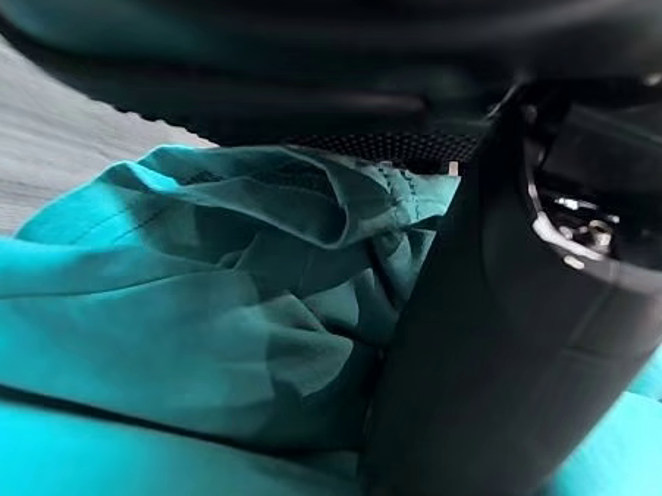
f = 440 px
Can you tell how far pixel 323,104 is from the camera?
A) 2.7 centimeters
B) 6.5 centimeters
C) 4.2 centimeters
B) 6.5 centimeters
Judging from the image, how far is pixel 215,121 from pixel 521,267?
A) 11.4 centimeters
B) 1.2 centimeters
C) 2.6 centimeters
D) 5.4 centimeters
D) 5.4 centimeters
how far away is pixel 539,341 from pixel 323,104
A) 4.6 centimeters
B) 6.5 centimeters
A) 4.6 centimeters
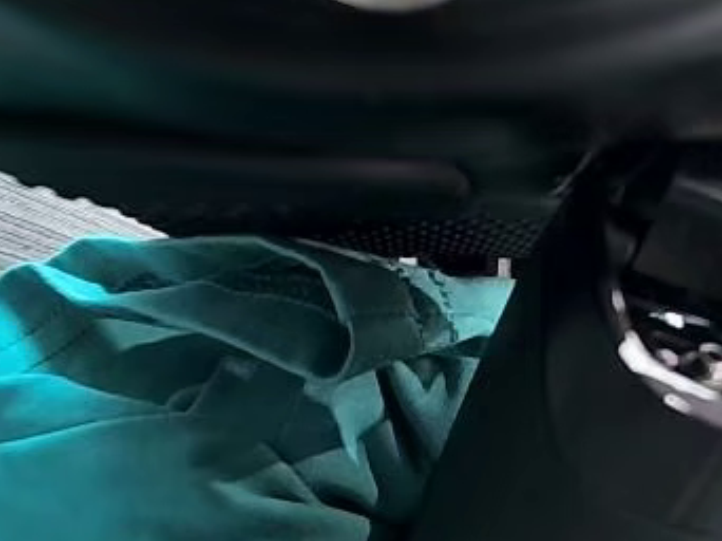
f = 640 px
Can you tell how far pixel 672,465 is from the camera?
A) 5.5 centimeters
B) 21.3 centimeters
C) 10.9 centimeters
A) 5.5 centimeters
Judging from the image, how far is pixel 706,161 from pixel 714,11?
1.7 centimeters
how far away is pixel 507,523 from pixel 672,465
1.9 centimeters
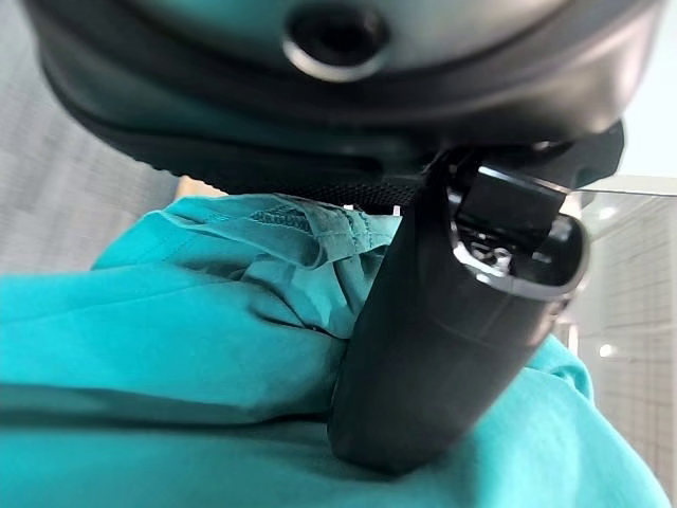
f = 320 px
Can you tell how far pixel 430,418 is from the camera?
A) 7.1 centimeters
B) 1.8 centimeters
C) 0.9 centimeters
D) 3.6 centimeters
A) 7.1 centimeters
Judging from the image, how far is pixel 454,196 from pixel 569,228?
2.3 centimeters
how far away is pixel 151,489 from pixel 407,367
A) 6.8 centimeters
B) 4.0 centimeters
A) 6.8 centimeters
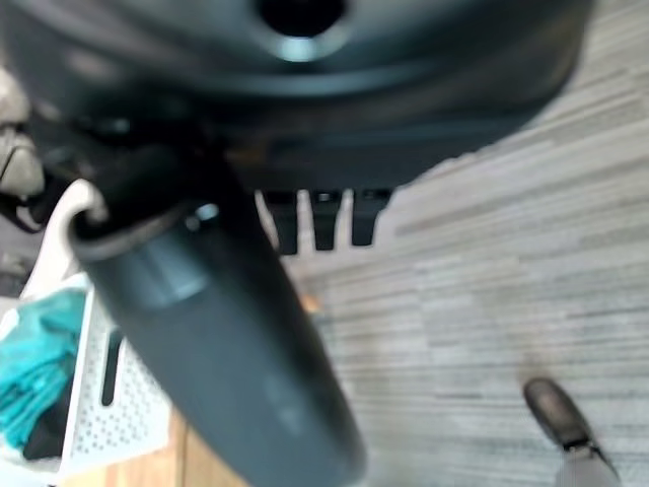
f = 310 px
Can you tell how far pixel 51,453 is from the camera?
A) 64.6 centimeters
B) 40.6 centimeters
B) 40.6 centimeters
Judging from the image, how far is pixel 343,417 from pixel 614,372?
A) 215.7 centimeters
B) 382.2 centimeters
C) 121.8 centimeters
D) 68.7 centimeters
D) 68.7 centimeters
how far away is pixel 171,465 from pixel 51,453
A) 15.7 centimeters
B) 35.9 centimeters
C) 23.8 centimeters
A) 15.7 centimeters
